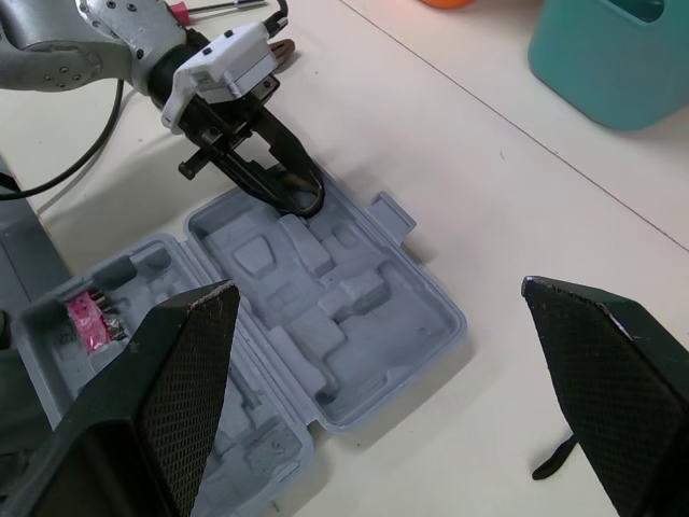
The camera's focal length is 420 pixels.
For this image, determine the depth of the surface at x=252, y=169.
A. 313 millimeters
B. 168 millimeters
A.
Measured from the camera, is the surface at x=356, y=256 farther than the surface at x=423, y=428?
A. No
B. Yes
B.
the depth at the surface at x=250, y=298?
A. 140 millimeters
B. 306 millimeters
B.
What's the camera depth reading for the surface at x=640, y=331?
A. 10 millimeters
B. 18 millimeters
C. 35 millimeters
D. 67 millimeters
D.
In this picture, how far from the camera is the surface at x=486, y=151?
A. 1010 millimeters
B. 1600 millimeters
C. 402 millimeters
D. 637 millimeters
C.
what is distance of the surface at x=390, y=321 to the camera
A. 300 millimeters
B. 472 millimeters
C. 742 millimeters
A.
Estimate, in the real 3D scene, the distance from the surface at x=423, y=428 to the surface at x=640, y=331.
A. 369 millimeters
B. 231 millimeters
B.
